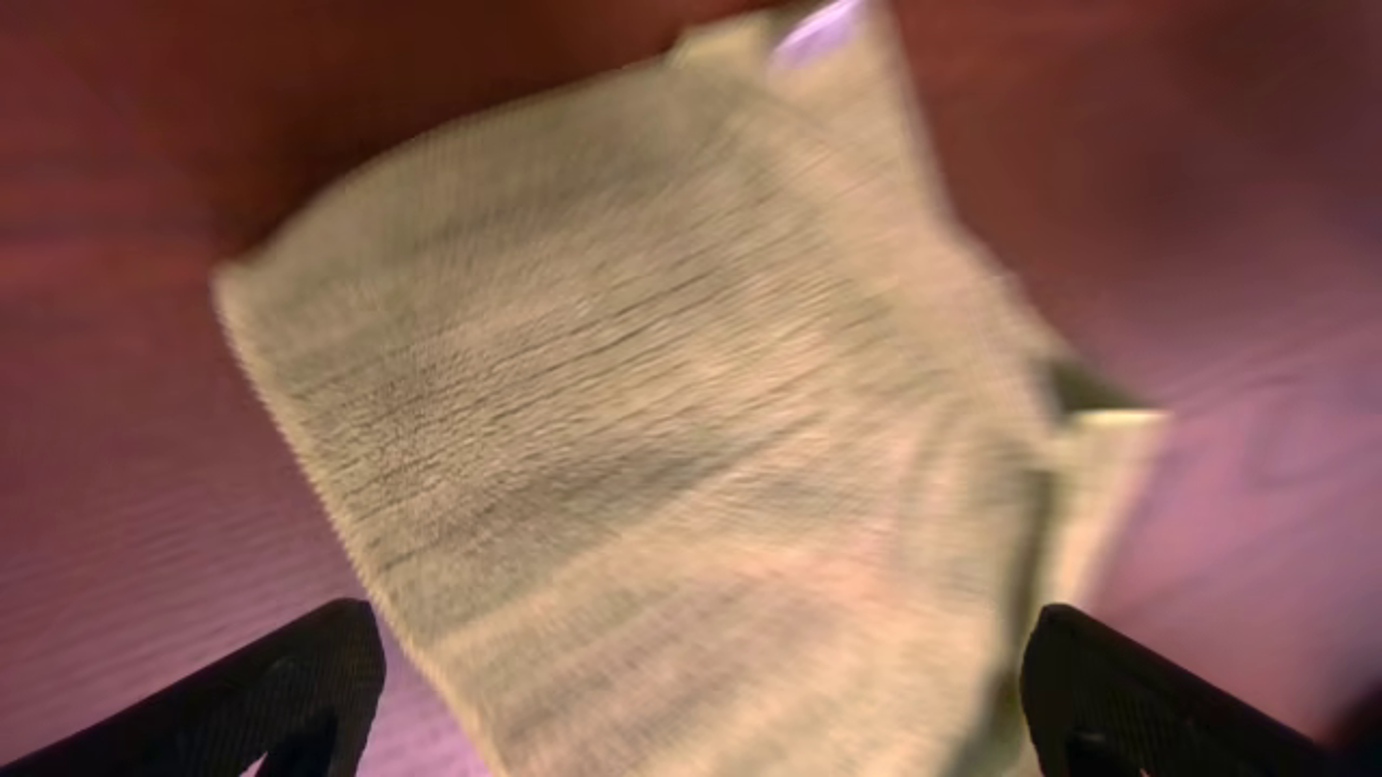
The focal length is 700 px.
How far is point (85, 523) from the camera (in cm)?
16.9
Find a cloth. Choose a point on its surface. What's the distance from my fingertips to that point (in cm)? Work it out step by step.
Where the fingertips would meet: pixel (689, 639), depth ≈ 9.5 cm
Cloth: pixel (644, 357), depth ≈ 22.0 cm
Forward = object depth − fingertip depth = 22.0 − 9.5 = 12.5 cm
Right of the fingertips ≈ -1.5 cm
Down from the fingertips ≈ -4.4 cm
Distance = √(forward² + right² + down²) = √(12.5² + (-1.5)² + (-4.4)²) = 13.3 cm
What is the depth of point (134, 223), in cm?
17.0
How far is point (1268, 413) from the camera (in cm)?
34.8
